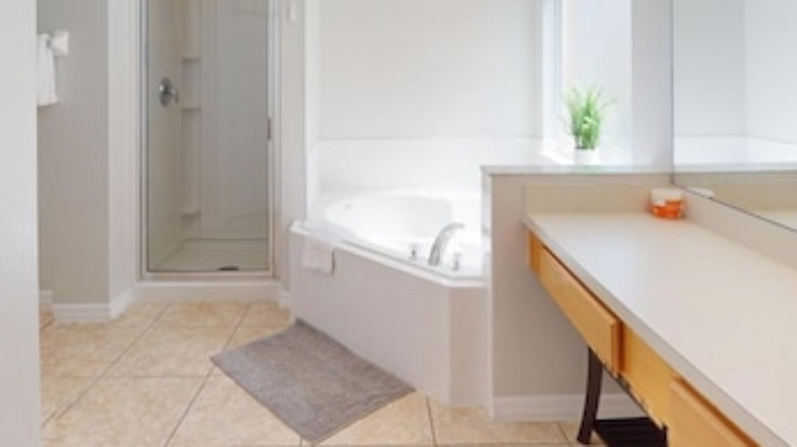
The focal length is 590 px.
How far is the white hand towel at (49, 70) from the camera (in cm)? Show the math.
Endpoints: (48, 34), (48, 106)
Real size ~ 36.0 cm
Size in the image = 106 - 34 = 72 px
Distance = focal length * real size / size in the image = 590 * 36.0 / 72 = 295.0 cm
